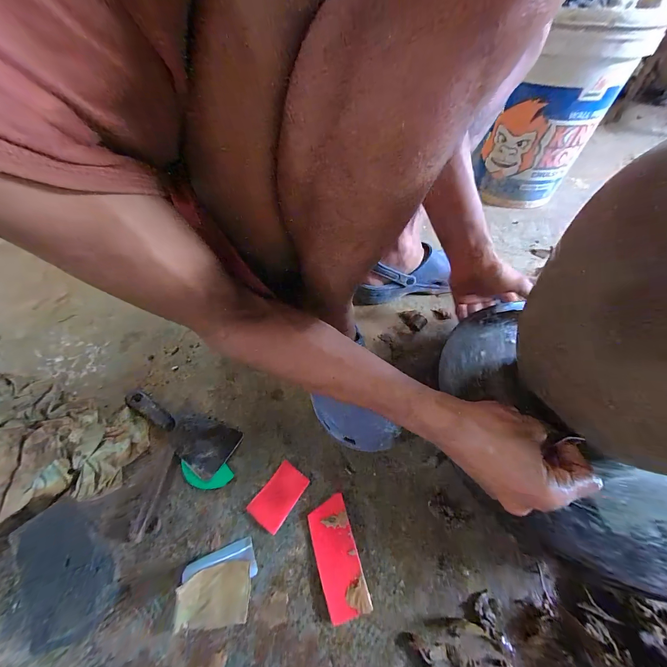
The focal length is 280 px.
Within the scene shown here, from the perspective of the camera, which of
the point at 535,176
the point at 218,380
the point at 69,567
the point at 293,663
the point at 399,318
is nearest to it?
the point at 293,663

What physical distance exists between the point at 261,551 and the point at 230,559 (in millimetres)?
35

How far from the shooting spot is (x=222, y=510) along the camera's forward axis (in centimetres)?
35.6

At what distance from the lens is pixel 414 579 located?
12.38 inches

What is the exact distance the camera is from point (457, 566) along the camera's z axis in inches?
12.61

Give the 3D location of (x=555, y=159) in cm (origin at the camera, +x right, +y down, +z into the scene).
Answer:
(54.3, -42.6, 68.7)

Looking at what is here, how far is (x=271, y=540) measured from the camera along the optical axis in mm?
334

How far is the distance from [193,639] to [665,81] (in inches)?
98.50

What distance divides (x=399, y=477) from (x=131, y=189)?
1.341ft

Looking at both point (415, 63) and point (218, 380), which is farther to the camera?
point (218, 380)

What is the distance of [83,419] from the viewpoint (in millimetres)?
368

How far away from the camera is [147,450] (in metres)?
0.396

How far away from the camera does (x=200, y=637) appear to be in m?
0.286

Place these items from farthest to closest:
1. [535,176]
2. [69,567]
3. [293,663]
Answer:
1. [535,176]
2. [69,567]
3. [293,663]

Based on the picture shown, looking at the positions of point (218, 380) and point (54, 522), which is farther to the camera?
point (218, 380)

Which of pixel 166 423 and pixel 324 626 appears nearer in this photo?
pixel 324 626

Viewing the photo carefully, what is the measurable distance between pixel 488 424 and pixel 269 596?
29.7cm

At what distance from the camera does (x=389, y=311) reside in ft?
1.848

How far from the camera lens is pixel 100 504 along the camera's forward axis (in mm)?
355

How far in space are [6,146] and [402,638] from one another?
0.469 meters

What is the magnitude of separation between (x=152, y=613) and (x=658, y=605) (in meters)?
0.519

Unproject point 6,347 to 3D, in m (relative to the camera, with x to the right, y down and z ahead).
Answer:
(-0.592, 0.025, 0.509)

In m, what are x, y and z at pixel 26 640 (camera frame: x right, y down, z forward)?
(-0.311, 0.311, 0.285)
